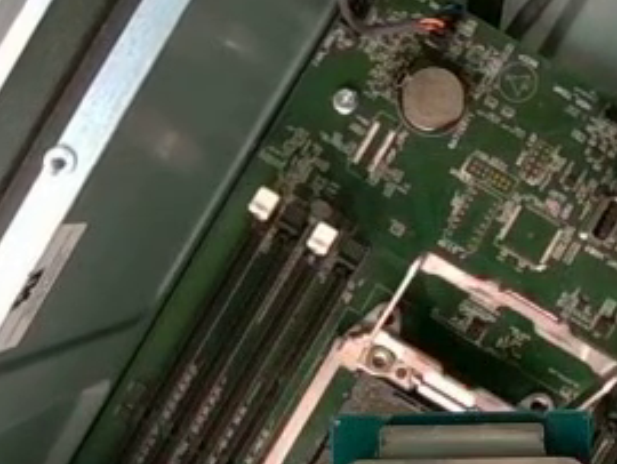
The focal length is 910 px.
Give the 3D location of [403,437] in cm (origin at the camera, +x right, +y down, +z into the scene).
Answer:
(1.6, 3.5, 15.3)

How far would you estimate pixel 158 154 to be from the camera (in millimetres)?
209

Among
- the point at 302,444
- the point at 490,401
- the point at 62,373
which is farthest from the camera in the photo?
the point at 302,444

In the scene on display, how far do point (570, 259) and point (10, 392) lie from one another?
6.54 inches

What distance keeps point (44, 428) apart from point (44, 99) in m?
0.154

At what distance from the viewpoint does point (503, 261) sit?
283 mm

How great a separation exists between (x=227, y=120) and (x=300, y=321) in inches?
2.89

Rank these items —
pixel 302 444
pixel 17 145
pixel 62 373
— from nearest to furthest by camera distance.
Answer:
pixel 17 145 < pixel 62 373 < pixel 302 444

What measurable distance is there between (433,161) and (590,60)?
64 mm

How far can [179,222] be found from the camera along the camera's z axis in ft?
0.876

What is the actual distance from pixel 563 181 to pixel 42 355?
0.161m

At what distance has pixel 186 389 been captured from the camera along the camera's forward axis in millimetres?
293

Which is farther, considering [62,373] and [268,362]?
[268,362]

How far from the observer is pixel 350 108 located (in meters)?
0.287

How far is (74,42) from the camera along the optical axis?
0.145 meters

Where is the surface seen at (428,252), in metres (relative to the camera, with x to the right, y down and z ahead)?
(0.038, 0.006, 0.285)

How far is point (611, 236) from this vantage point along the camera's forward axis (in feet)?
0.910

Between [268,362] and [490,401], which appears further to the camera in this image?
[268,362]

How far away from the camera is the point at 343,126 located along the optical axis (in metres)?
0.288

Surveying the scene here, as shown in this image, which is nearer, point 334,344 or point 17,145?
point 17,145

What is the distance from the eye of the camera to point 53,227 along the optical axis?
0.148m

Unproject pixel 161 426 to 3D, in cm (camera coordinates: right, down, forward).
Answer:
(-4.6, 6.2, 29.6)

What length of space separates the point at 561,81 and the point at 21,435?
18.9 centimetres
